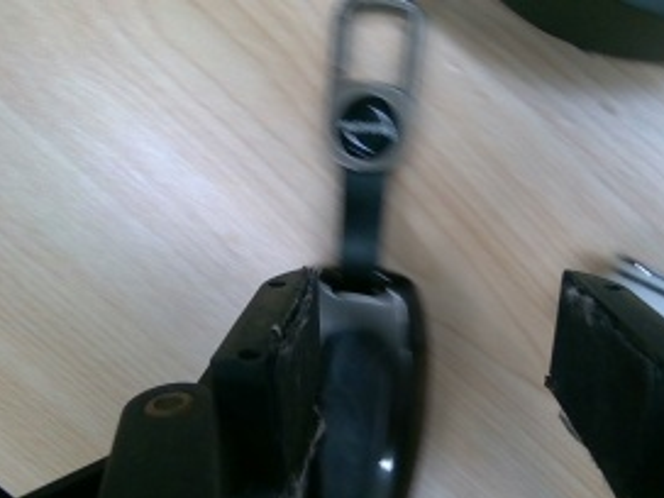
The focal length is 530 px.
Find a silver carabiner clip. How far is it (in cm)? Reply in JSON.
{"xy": [372, 103], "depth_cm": 13.0}
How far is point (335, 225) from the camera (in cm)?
14.1
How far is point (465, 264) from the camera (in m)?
0.14
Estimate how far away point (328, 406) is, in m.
0.13
